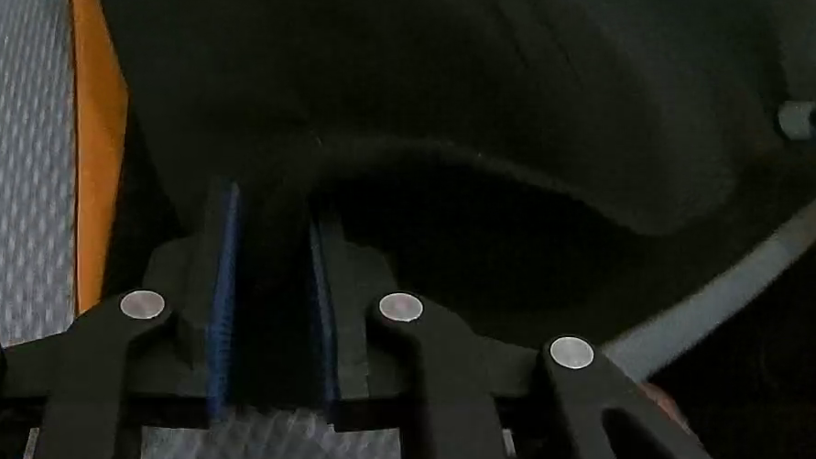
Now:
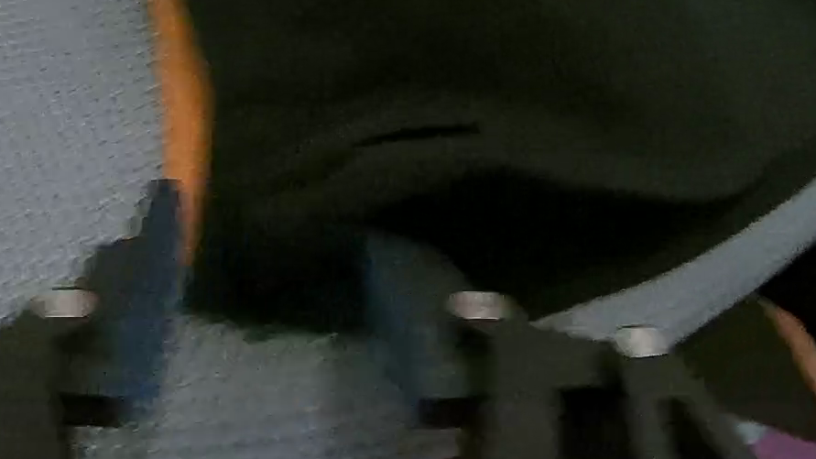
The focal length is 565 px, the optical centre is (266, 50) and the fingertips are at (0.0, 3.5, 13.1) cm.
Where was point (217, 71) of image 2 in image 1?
[137, 103]
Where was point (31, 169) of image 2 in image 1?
out of view
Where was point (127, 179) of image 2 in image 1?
[37, 205]
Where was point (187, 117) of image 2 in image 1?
[103, 146]
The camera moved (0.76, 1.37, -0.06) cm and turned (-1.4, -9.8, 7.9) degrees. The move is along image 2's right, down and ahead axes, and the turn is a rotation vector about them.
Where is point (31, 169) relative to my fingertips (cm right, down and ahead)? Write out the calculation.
Match in image 1: out of view, so can't triangulate
Depth by eye ≈ 15.9 cm
Right of the camera ≈ -7.2 cm
Down from the camera ≈ 3.6 cm
Offset = (right, down, depth) - fingertips = (-7.2, 3.6, 15.9) - (0.0, 3.5, 13.1) = (-7.2, 0.1, 2.8) cm
Would closing now pinch that exact spot? no
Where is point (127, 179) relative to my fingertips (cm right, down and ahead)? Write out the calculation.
Match in image 1: (37, 205)
Lens distortion: too large to triangulate
Depth by eye ≈ 15.8 cm
Right of the camera = (x - centre x) * depth / focal length = (127 - 266) * 15.8 / 565 = -3.9 cm
Down from the camera = (y - centre y) * depth / focal length = (179 - 50) * 15.8 / 565 = 3.6 cm
Offset = (right, down, depth) - fingertips = (-3.9, 3.6, 15.8) - (0.0, 3.5, 13.1) = (-3.9, 0.1, 2.7) cm
Would closing now pinch that exact spot? no
